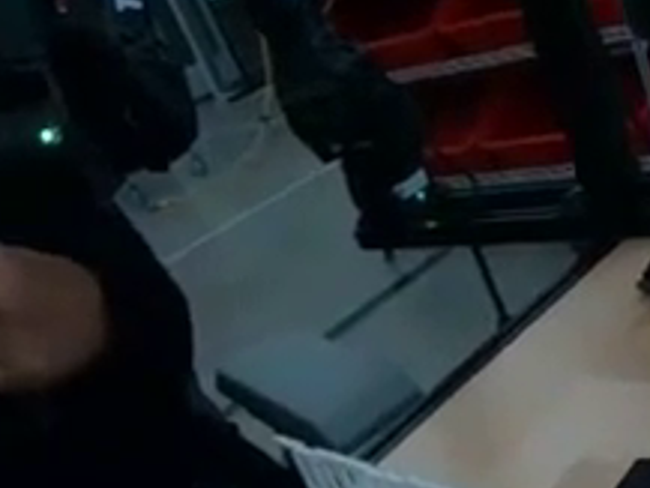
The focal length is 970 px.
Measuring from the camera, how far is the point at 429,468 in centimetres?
48.6

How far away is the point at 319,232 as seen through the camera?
3560 mm

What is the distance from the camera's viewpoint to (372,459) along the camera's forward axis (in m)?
0.520

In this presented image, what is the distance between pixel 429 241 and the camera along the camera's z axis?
80.1 centimetres

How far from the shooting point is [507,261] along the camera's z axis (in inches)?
28.85

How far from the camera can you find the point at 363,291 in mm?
2839

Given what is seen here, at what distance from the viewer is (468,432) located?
0.504 metres

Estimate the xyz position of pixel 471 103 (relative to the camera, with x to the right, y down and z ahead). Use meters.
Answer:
(0.378, -0.364, 2.559)

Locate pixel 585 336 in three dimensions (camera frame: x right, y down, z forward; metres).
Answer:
(0.146, 0.052, 0.542)

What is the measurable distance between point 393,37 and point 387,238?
1.839m

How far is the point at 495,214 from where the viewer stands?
2.470 ft

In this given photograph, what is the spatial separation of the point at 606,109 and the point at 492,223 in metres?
0.155

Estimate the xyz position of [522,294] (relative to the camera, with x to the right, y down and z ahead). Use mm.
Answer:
(133, 34, 660)

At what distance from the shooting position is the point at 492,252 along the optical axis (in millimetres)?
759

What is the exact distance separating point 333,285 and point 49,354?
2.522 meters

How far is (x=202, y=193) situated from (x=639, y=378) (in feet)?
11.362
